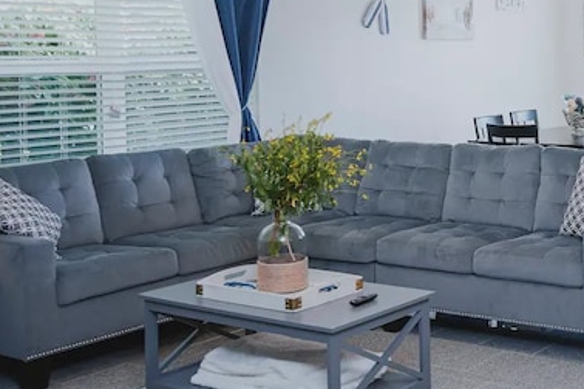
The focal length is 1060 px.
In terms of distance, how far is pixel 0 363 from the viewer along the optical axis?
498 cm

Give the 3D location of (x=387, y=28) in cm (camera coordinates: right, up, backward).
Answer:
(74, 129, -822)

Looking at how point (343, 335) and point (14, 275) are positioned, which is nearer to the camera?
point (343, 335)

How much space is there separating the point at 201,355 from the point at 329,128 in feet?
10.0

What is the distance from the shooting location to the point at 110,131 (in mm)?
6262

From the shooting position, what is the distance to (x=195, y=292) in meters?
4.30

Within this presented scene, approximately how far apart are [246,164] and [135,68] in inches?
96.7

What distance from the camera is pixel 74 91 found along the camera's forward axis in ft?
19.7

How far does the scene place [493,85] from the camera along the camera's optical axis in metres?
9.69

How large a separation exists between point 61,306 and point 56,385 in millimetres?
365

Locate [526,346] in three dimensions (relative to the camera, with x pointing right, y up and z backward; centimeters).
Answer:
(114, -74, -518)

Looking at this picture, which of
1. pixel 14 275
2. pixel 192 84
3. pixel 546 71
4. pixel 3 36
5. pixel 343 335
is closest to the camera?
pixel 343 335

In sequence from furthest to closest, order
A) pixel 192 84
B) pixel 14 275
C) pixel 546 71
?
pixel 546 71
pixel 192 84
pixel 14 275

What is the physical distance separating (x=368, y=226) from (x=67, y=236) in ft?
5.36

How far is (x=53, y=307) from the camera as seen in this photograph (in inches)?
182

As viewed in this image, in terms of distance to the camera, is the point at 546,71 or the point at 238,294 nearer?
the point at 238,294

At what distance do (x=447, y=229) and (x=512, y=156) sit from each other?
0.54 metres

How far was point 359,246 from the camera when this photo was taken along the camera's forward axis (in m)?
5.55

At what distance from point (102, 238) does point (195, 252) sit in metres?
0.54

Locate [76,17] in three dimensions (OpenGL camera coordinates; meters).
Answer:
(-1.23, 1.01, -6.00)

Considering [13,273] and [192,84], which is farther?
[192,84]

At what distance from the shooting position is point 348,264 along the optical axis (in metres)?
5.63

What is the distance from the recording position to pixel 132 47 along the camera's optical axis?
635 cm
